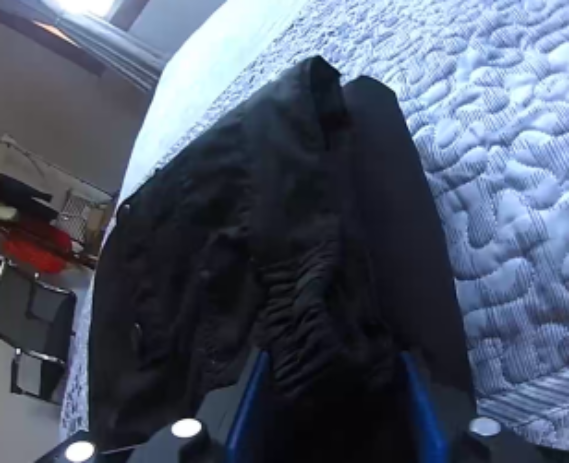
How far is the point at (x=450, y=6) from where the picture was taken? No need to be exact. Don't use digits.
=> Twenty-five centimetres.
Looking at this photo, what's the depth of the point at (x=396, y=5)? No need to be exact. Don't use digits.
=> Thirty-three centimetres.
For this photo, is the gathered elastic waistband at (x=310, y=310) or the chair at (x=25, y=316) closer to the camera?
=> The gathered elastic waistband.
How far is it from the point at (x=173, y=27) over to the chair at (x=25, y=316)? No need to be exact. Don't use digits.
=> One hundred ninety-one centimetres.
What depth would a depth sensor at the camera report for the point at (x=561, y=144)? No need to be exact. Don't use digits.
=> Fourteen centimetres.
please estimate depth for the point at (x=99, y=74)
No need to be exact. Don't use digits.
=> Two hundred fourteen centimetres.
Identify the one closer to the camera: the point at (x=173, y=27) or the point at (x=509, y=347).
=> The point at (x=509, y=347).
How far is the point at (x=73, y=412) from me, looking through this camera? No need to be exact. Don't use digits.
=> Sixty centimetres.
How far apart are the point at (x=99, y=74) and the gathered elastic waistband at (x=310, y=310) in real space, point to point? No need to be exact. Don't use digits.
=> Two hundred sixty-three centimetres.
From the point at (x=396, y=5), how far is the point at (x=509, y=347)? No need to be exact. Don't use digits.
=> Thirty-six centimetres.
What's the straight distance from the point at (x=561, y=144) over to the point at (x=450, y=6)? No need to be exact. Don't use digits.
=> Nineteen centimetres.
